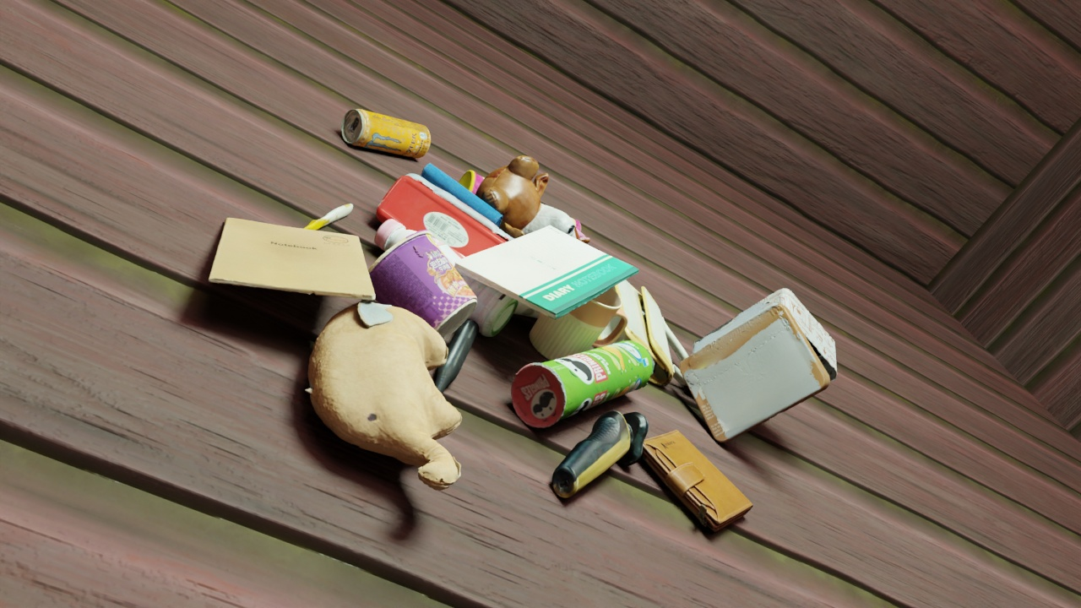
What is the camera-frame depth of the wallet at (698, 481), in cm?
92.1
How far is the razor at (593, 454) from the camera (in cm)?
84.2
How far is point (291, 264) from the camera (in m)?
0.79
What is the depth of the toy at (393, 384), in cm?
69.6
